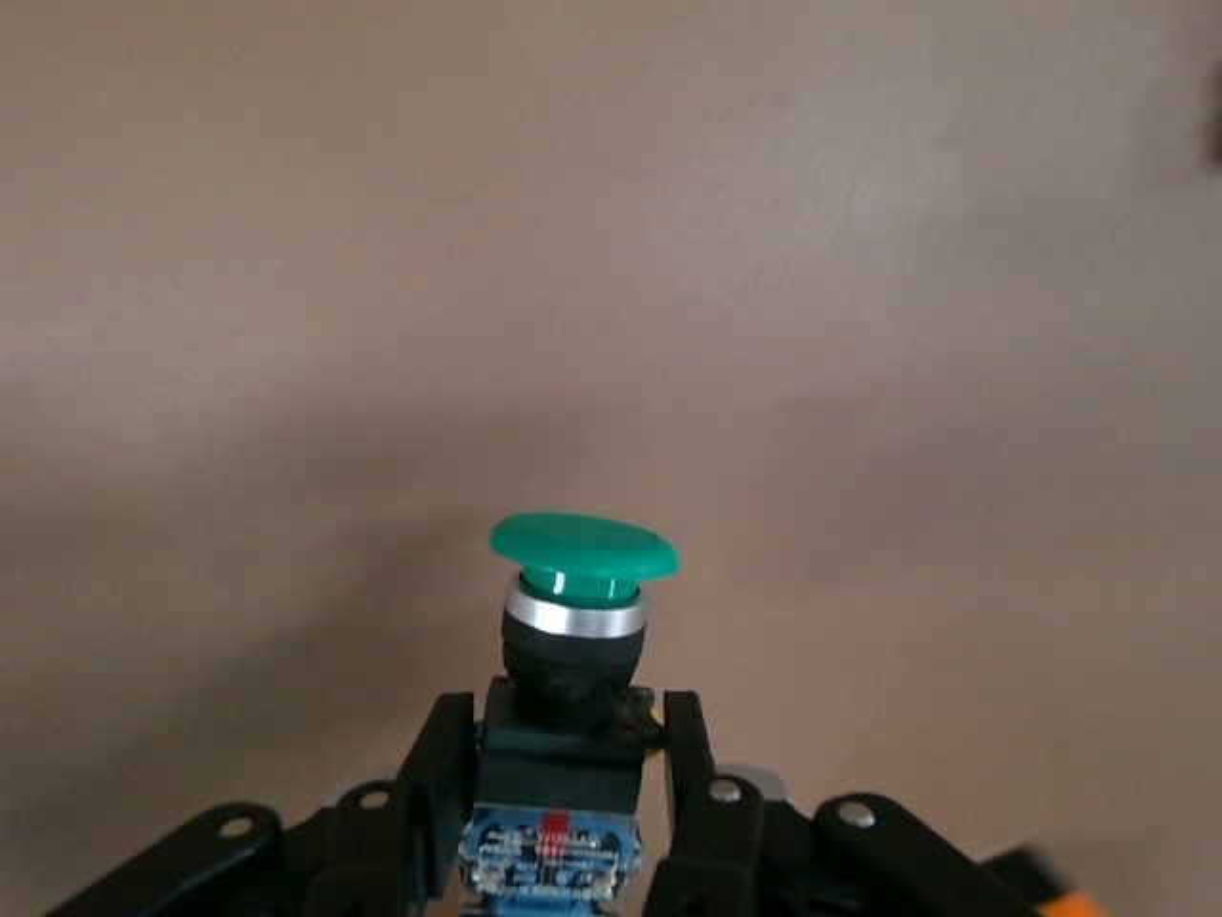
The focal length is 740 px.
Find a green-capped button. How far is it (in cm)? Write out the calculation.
Pixel: (587, 562)
Edge pixels: (505, 556), (677, 567)
Size in pixels = √((677 - 505)² + (567 - 556)²) = 172 px
Physical size ≈ 3.5 cm
Depth = focal length · physical size / size in pixels = 740 · 3.5 / 172 = 15.1 cm
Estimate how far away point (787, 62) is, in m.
0.281
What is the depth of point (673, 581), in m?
0.314
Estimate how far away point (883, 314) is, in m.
0.299
